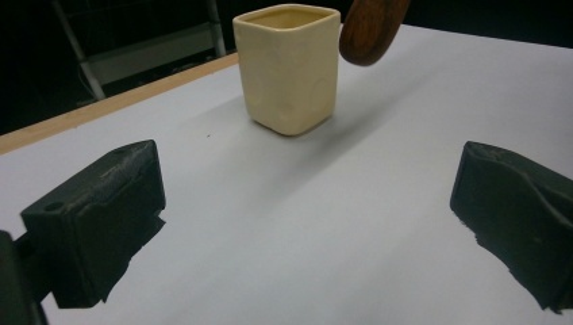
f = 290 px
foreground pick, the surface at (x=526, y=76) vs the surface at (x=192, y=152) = the surface at (x=192, y=152)
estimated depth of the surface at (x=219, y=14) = 164.1 cm
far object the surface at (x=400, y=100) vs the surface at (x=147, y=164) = the surface at (x=400, y=100)
